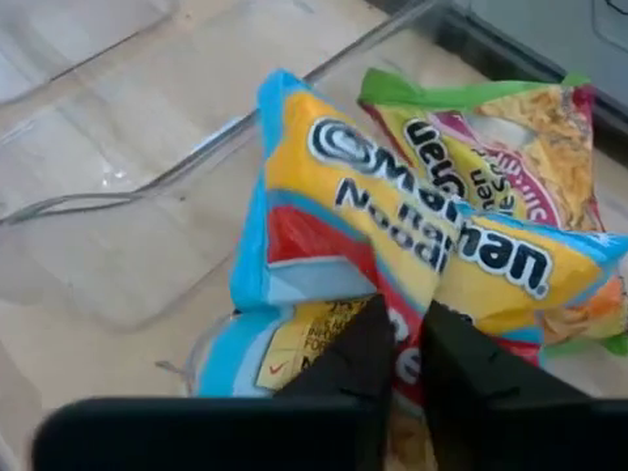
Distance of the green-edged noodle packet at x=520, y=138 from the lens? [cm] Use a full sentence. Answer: Measured from the camera, the green-edged noodle packet at x=520, y=138 is 17.9 cm away.
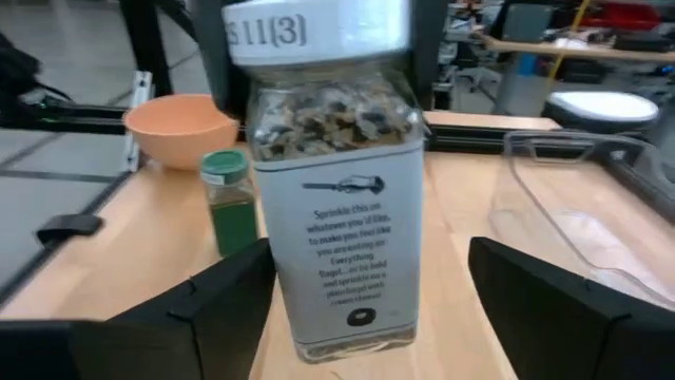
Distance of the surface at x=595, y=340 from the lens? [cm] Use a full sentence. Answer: Measured from the camera, the surface at x=595, y=340 is 6.0 cm away.
